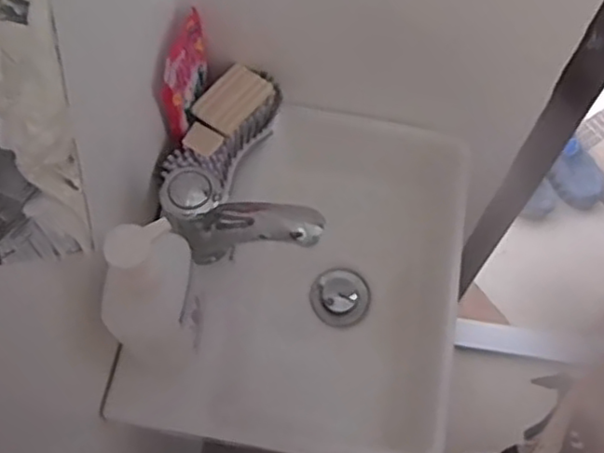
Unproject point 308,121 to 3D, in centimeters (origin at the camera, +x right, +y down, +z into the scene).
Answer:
(0.8, -11.3, 71.8)

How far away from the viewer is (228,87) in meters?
0.67

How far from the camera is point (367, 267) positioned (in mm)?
744

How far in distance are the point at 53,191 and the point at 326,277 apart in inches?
21.24

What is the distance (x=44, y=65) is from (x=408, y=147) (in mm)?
547

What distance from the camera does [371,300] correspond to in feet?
2.41

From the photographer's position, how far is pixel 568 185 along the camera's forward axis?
181.4 cm

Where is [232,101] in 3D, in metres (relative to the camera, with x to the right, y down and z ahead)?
(-0.069, -0.125, 0.661)

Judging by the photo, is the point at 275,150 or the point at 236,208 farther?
the point at 275,150

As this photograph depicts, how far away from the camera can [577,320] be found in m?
1.73

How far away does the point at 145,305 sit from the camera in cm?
48.3

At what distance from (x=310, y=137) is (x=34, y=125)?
527 millimetres

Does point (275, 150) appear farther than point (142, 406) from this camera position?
Yes

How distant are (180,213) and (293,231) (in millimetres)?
100

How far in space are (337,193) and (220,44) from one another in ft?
0.67

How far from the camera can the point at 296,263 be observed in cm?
75.1

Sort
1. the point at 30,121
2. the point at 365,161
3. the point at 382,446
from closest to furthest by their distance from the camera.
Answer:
the point at 30,121 < the point at 382,446 < the point at 365,161

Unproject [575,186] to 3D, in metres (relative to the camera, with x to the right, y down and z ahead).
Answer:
(0.751, -0.109, 1.811)

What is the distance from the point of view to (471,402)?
1567mm

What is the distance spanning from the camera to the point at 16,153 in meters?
0.21

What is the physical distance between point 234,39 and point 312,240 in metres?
0.23

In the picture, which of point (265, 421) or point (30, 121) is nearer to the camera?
point (30, 121)

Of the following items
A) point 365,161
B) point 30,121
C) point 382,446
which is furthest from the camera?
point 365,161
